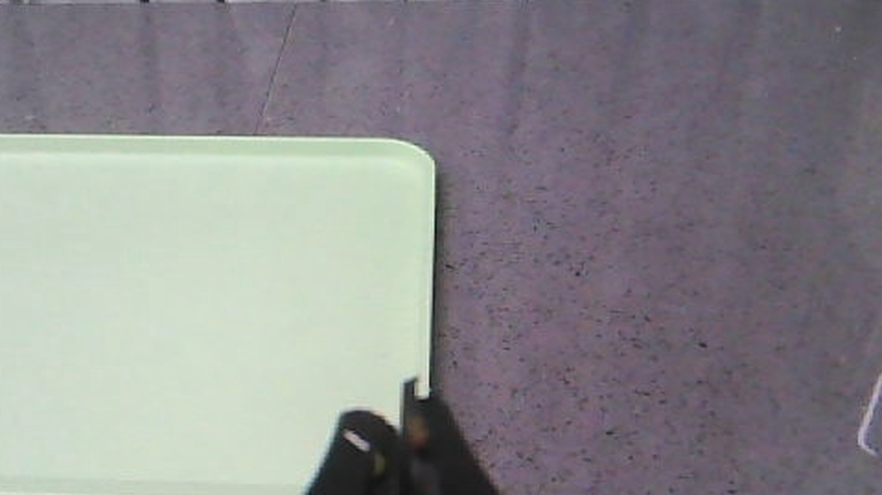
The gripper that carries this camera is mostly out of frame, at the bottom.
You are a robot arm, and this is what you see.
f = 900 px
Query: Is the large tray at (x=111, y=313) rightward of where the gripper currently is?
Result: Nope
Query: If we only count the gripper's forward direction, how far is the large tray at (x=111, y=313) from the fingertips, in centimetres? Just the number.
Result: 29
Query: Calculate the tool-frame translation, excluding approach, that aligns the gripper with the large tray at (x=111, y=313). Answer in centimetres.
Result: 13 to the left; 12 down
